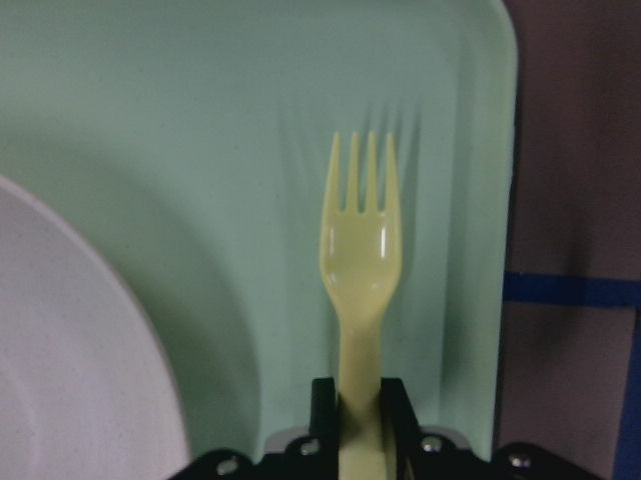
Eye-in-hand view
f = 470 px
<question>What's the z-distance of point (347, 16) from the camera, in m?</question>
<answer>0.154 m, roughly.</answer>
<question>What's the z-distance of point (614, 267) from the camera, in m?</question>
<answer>0.157 m, roughly.</answer>
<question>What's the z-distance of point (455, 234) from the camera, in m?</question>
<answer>0.158 m, roughly.</answer>
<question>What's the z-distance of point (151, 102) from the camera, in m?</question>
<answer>0.158 m, roughly.</answer>
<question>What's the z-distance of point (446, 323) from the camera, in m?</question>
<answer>0.160 m, roughly.</answer>
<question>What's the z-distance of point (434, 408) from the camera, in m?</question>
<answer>0.163 m, roughly.</answer>
